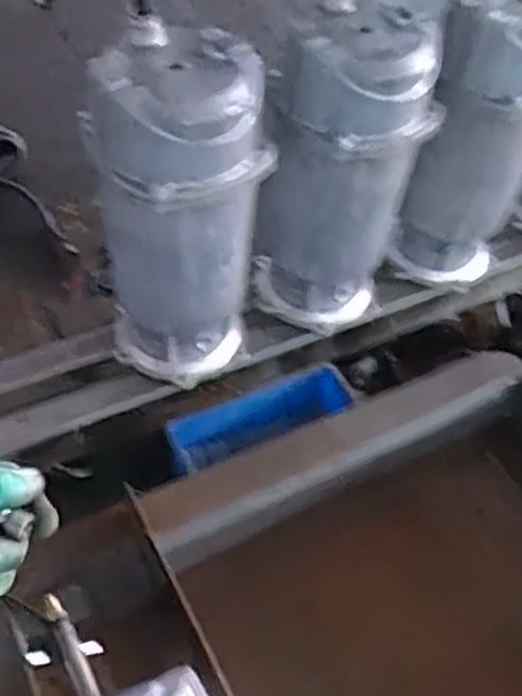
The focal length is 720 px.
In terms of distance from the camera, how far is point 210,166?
0.528 meters

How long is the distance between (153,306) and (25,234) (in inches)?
10.48

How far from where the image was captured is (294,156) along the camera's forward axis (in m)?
0.626

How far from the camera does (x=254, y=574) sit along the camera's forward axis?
88.6 cm

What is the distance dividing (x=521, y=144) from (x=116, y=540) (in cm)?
52.7

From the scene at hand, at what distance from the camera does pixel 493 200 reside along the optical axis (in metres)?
0.758

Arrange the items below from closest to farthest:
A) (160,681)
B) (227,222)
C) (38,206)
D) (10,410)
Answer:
1. (160,681)
2. (227,222)
3. (10,410)
4. (38,206)

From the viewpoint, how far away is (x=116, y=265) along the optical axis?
61.4 cm

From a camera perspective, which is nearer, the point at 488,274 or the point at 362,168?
the point at 362,168

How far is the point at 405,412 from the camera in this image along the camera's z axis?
27.75 inches

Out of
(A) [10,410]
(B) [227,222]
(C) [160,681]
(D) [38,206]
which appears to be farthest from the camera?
(D) [38,206]

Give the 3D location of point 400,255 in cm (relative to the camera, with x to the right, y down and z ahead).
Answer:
(15.6, -10.3, 80.9)

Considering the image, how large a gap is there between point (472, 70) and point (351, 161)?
0.538 ft

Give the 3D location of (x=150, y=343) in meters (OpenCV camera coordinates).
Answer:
(-0.107, -0.005, 0.697)

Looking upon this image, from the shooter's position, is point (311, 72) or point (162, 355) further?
point (162, 355)

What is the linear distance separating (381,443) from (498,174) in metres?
0.295

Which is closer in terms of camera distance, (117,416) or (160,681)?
(160,681)

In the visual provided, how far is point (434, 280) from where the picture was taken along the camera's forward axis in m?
0.813

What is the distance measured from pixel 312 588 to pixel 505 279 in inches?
17.64

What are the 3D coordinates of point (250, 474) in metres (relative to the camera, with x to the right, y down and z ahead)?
(-0.009, 0.114, 0.646)

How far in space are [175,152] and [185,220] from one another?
0.171 ft

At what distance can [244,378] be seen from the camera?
754 mm

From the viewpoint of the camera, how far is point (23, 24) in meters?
1.109
